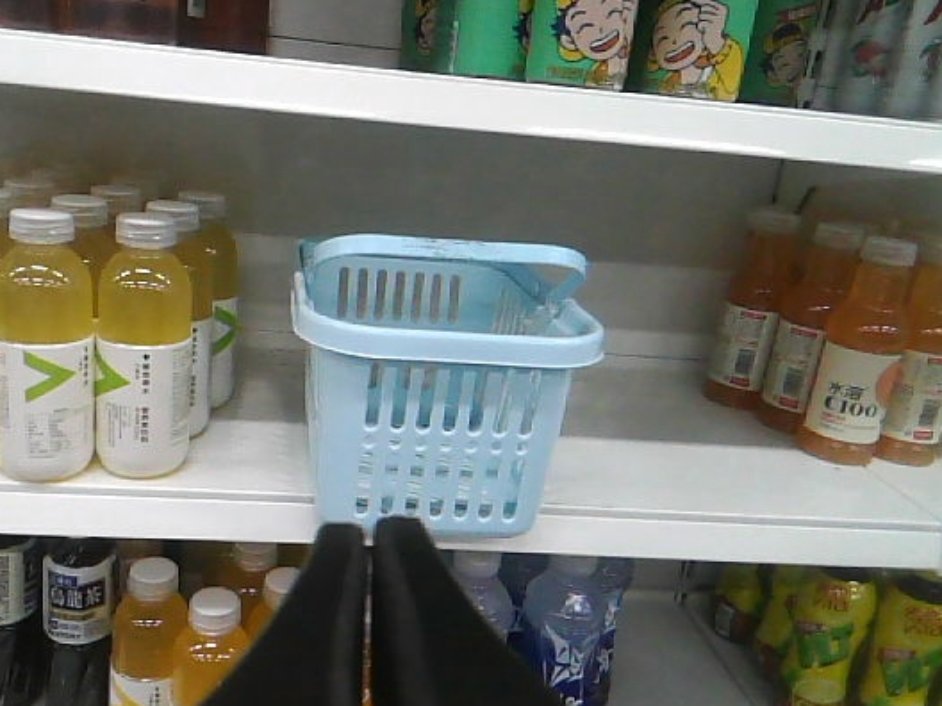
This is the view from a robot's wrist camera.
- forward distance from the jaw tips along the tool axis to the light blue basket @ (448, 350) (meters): 0.377
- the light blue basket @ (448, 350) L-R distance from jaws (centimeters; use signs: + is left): -5.5
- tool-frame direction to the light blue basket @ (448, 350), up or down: down
